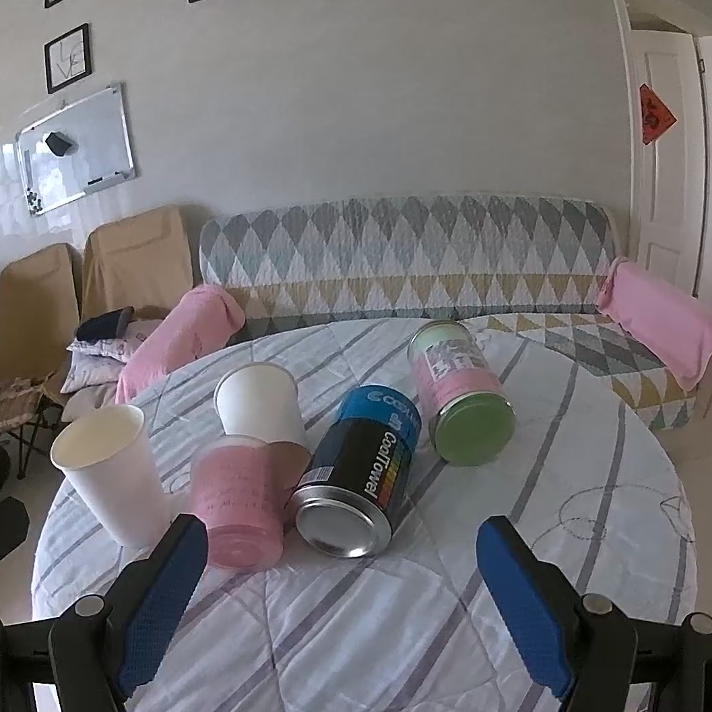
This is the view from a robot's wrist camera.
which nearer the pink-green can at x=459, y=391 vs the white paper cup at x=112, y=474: The white paper cup.
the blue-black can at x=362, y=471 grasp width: 6.0 cm.
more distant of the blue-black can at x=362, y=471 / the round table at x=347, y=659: The blue-black can.
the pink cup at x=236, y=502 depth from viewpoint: 22.8 cm.
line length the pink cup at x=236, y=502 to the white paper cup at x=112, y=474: 8.2 cm.
